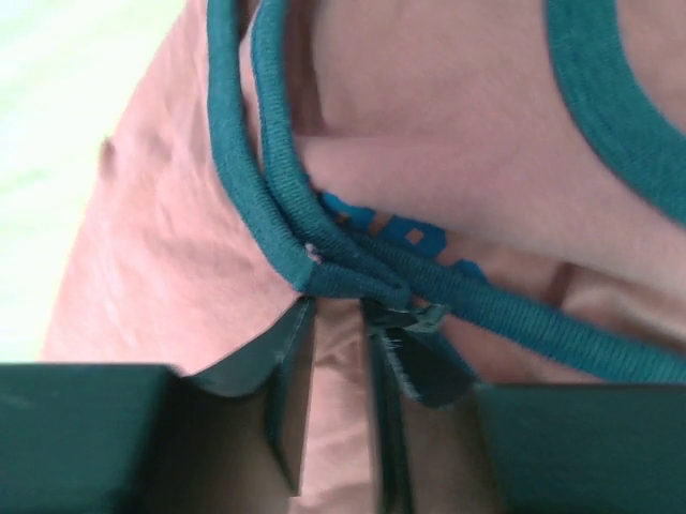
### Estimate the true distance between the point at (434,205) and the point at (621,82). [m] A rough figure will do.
The distance from the point at (434,205) to the point at (621,82) is 0.06 metres.

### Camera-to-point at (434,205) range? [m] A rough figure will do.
The camera sees the point at (434,205) at a depth of 0.13 metres.

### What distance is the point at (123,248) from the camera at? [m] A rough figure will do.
The range from the camera to the point at (123,248) is 0.19 metres.

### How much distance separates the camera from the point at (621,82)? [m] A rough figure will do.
The distance from the camera to the point at (621,82) is 0.11 metres.

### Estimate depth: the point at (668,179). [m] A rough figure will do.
The camera sees the point at (668,179) at a depth of 0.11 metres.

